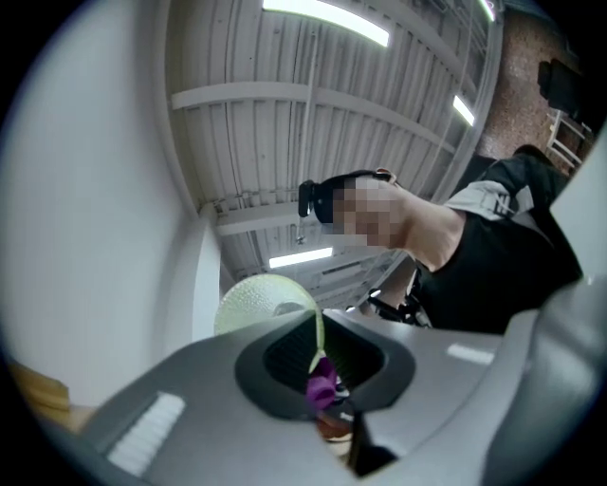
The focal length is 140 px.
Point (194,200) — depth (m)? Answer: Roughly 1.38 meters
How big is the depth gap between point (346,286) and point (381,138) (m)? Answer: Roughly 2.70 meters
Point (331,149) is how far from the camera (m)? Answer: Roughly 1.81 meters
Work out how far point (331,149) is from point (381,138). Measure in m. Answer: Roughly 0.92 meters
